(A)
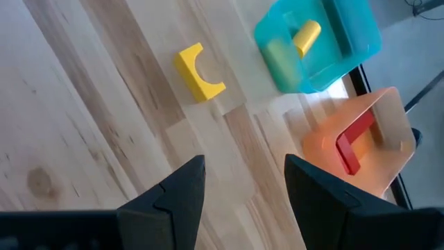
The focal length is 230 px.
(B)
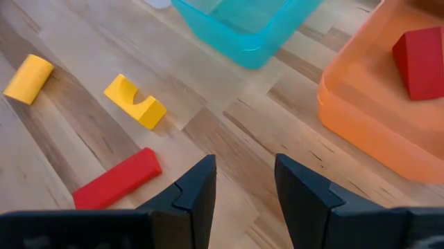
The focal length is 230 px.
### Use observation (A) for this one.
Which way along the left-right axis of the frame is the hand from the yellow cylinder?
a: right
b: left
b

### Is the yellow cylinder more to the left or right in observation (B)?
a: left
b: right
a

